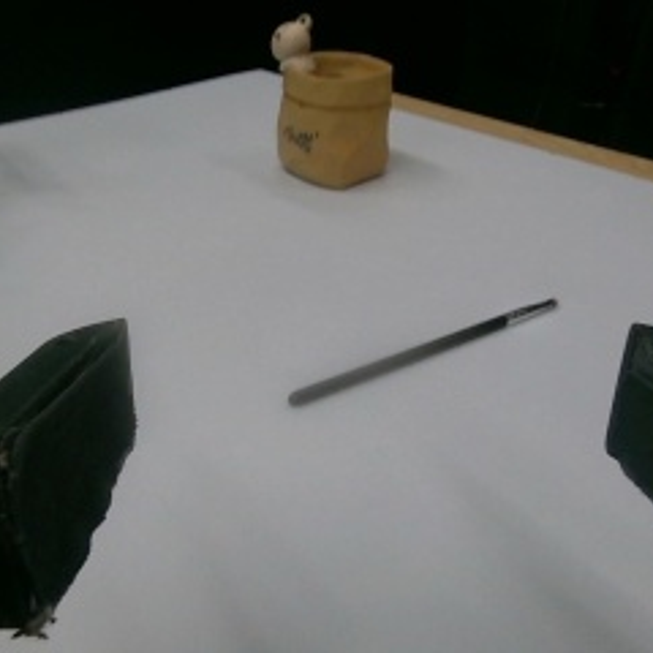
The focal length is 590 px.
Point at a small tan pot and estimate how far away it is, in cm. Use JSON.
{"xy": [338, 96], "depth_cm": 38.3}
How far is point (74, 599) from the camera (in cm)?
17.9
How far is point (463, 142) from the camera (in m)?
0.499
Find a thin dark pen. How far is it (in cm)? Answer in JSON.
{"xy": [336, 384], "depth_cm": 25.5}
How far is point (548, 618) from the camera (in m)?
0.171
